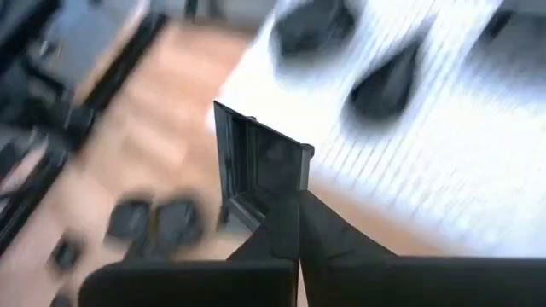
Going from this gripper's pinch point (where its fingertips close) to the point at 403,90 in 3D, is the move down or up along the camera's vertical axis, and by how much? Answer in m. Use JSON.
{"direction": "up", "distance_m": 0.071}

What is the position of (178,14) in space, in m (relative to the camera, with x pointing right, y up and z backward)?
(-0.220, 0.338, -0.659)

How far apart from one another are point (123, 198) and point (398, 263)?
565 millimetres

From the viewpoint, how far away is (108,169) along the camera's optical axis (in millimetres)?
565

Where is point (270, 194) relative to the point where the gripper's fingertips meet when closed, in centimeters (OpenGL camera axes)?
(-1.1, -0.4, -5.0)

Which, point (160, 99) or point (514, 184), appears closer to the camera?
point (514, 184)

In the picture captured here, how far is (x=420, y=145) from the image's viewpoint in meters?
0.206

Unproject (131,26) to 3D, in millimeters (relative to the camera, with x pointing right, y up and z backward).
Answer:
(-368, 343, -728)

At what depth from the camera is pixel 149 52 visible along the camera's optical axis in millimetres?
673

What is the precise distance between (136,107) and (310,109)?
480 millimetres

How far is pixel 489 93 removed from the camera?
203 millimetres

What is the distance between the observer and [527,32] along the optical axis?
205 millimetres

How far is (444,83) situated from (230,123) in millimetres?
178

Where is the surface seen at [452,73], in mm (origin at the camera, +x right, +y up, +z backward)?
(146, 66, -222)

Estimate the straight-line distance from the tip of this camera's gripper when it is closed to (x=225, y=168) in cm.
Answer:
7.2

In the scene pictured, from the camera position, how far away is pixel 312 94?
0.893 feet

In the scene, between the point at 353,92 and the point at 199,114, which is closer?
the point at 353,92

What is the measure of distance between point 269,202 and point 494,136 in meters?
0.169

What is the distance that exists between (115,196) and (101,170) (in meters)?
0.089

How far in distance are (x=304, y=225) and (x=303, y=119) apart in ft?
0.627

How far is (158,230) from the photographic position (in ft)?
1.384

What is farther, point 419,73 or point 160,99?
point 160,99

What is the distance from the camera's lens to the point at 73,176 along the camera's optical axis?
60.2cm

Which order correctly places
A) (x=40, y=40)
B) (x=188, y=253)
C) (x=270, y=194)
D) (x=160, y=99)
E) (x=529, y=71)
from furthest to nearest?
1. (x=40, y=40)
2. (x=160, y=99)
3. (x=188, y=253)
4. (x=529, y=71)
5. (x=270, y=194)

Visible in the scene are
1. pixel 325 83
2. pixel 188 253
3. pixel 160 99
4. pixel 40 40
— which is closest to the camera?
pixel 325 83

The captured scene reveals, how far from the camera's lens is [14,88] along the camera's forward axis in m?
0.529

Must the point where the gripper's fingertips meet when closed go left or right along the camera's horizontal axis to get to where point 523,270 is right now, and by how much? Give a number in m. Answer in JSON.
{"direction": "right", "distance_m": 0.022}
